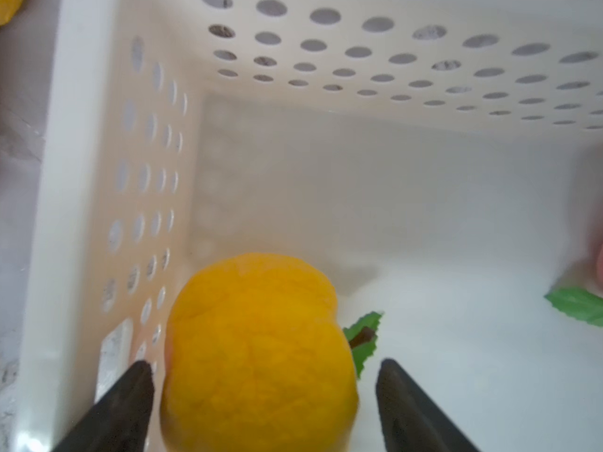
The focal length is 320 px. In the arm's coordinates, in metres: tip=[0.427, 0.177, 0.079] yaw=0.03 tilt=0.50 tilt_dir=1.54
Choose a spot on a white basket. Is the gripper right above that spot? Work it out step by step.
White basket: at (548, 95)
Spot straight below the gripper: (267, 377)
Error right in the picture ≈ 0.102 m
Error up in the picture ≈ 0.087 m
Picture right, in the arm's axes = (cos(yaw), sin(yaw)) = (cos(0.03), sin(0.03)) = (1.000, 0.030)
Picture up, in the arm's axes = (-sin(yaw), cos(yaw)) = (-0.030, 1.000)
Move = error right × picture right + error up × picture up = 0.102 × (1.000, 0.030) + 0.087 × (-0.030, 1.000) = (0.099, 0.090) m
Target = tip + move = (0.427, 0.177) + (0.099, 0.090) = (0.526, 0.267) m
Distance to move = √(0.099² + 0.090²) = 0.134 m
Lined up (within 0.02 m)? 0.134 ≥ 0.02, so no
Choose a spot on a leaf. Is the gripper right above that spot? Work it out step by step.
Leaf: at (573, 301)
Spot straight below the gripper: (267, 377)
Error right in the picture ≈ 0.146 m
Error up in the picture ≈ 0.009 m
Picture right, in the arm's axes = (cos(yaw), sin(yaw)) = (cos(0.03), sin(0.03)) = (1.000, 0.030)
Picture up, in the arm's axes = (-sin(yaw), cos(yaw)) = (-0.030, 1.000)
Move = error right × picture right + error up × picture up = 0.146 × (1.000, 0.030) + 0.009 × (-0.030, 1.000) = (0.146, 0.013) m
Target = tip + move = (0.427, 0.177) + (0.146, 0.013) = (0.573, 0.190) m
Distance to move = √(0.146² + 0.013²) = 0.147 m
Lined up (within 0.02 m)? 0.147 ≥ 0.02, so no
